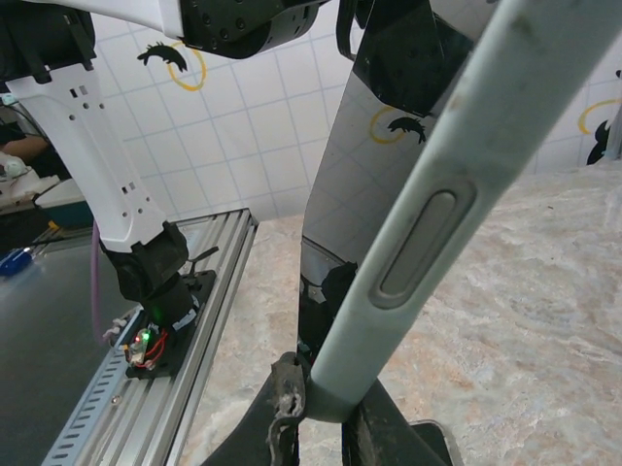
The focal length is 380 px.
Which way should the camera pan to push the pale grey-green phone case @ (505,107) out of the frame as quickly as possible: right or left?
left

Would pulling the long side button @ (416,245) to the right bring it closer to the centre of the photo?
no

